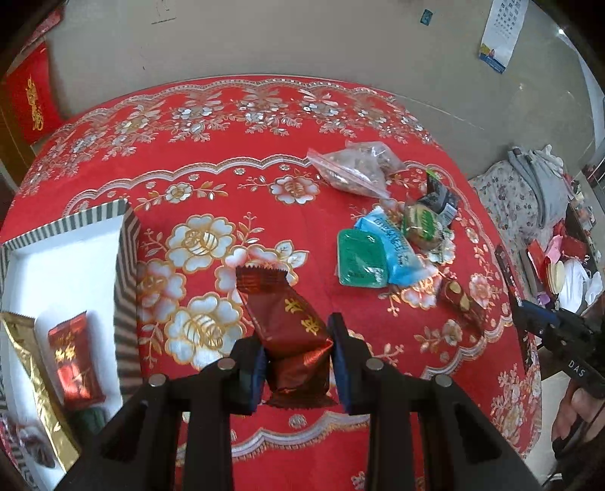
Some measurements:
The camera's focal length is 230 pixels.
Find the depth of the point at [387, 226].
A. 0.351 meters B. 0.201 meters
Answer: B. 0.201 meters
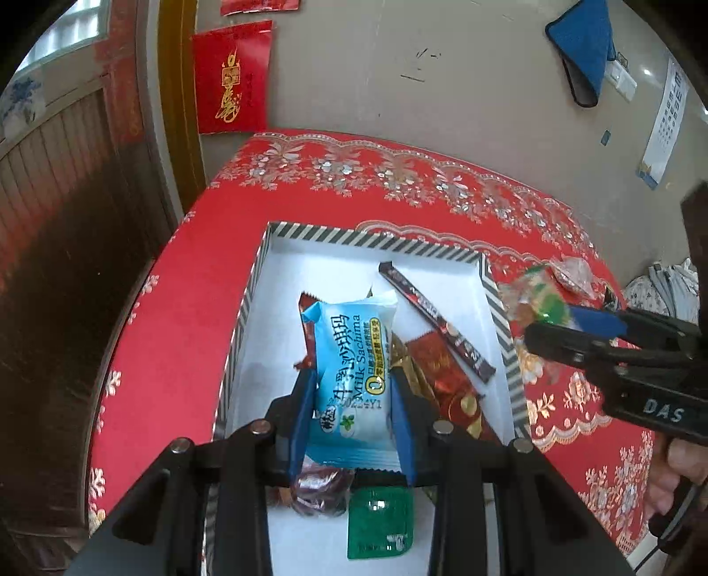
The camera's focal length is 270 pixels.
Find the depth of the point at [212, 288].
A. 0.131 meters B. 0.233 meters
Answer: B. 0.233 meters
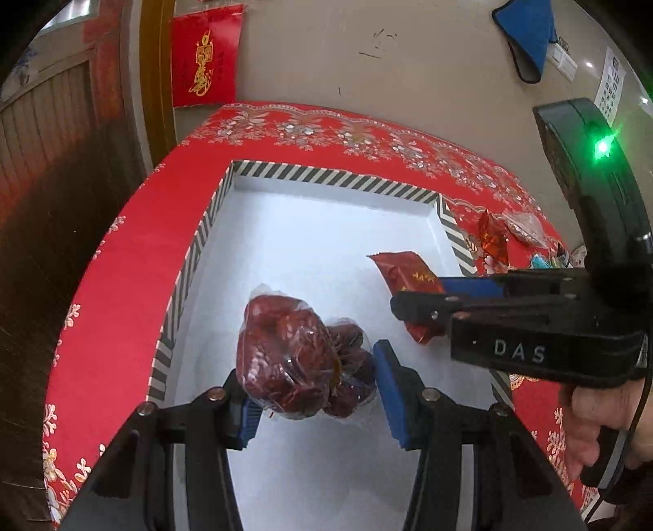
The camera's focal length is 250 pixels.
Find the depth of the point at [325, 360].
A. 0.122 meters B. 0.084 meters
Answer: B. 0.084 meters
